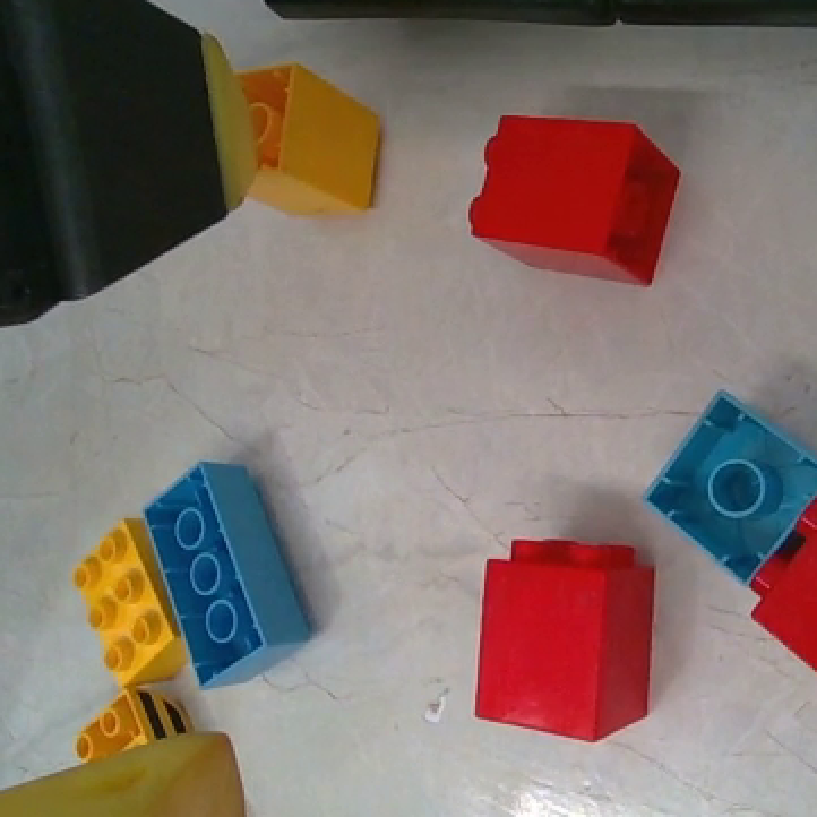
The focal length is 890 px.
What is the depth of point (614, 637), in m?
0.20
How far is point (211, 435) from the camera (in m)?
0.31
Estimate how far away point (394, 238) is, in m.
0.28
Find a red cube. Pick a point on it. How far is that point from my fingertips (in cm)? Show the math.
Where the fingertips would meet: pixel (537, 779), depth ≈ 9.3 cm
Red cube: pixel (569, 632), depth ≈ 20.2 cm
Ahead = object depth - fingertip depth = 20.2 - 9.3 = 10.9 cm
Right of the fingertips ≈ 0.9 cm
Down from the fingertips ≈ 0.8 cm
Total distance = sqrt(ahead^2 + right^2 + down^2) = sqrt(10.9^2 + 0.9^2 + 0.8^2) = 11.0 cm
